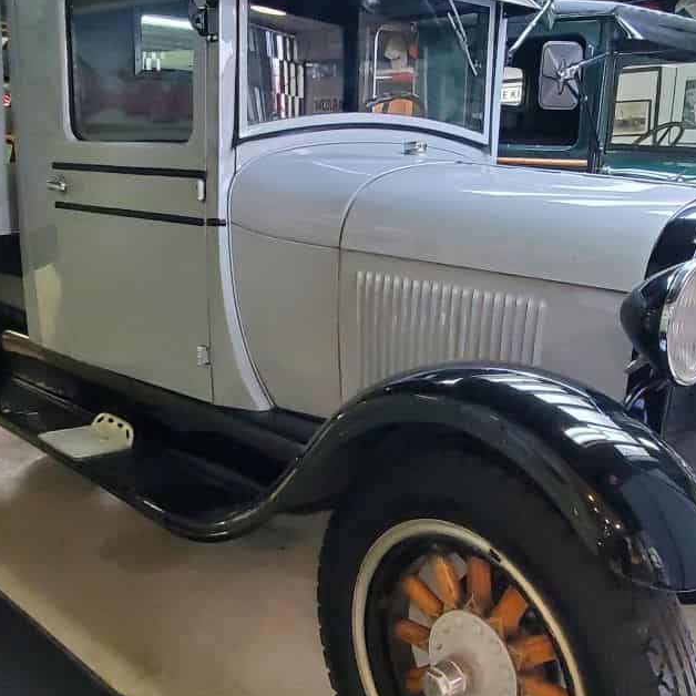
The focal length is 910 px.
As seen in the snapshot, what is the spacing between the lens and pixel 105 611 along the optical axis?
2704 mm

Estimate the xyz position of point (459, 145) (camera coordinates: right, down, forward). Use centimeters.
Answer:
(35, -64, 291)

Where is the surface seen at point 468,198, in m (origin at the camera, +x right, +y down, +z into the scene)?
(0.27, -0.33, 2.05)

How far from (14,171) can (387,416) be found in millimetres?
1870

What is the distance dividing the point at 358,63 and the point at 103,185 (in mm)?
813

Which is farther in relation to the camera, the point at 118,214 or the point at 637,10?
the point at 637,10

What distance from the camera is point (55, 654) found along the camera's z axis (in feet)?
8.01

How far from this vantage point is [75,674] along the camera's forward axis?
7.71ft

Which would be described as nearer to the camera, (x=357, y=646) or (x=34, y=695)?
(x=357, y=646)

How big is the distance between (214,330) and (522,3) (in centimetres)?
144

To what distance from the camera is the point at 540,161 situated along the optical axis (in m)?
4.71

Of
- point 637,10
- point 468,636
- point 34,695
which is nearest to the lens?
point 468,636

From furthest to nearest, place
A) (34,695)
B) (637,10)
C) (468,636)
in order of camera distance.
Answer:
(637,10), (34,695), (468,636)

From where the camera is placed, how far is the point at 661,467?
56.7 inches

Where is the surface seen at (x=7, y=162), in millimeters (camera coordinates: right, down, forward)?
(-1106, -602, 2927)

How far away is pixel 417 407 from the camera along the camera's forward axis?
1601mm

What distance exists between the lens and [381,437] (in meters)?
1.80

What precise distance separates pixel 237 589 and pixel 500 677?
1.43 metres

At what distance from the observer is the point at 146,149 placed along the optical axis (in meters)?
2.44

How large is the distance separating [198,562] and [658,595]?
1918mm

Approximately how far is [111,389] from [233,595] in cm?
76

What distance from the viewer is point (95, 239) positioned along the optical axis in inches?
105

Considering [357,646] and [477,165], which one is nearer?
[357,646]
